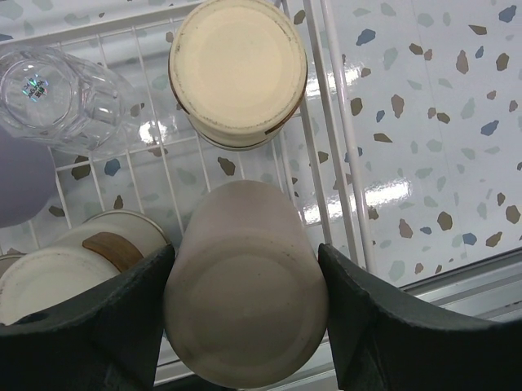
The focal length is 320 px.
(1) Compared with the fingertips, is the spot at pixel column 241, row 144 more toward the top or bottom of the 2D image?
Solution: top
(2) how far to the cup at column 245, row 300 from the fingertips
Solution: roughly 37 mm
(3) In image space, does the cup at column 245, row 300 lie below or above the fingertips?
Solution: below
